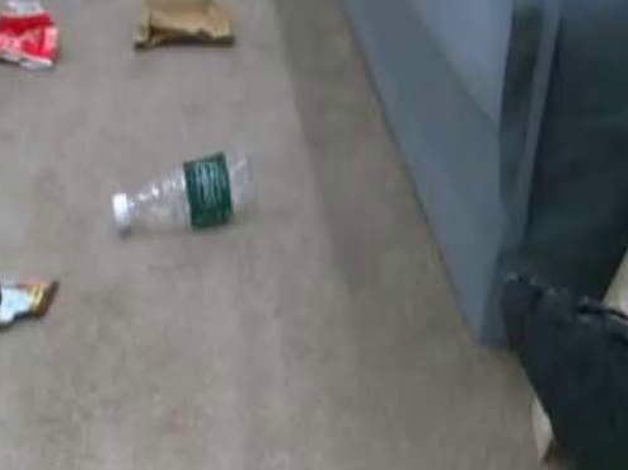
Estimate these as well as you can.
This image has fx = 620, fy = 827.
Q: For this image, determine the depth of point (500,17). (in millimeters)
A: 519 mm
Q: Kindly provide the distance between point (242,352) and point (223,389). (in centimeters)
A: 4.4 cm
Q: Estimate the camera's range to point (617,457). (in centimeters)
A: 10.2 cm
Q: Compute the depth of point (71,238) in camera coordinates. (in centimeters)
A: 76.1 cm
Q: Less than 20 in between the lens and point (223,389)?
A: No
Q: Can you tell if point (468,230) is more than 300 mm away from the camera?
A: Yes
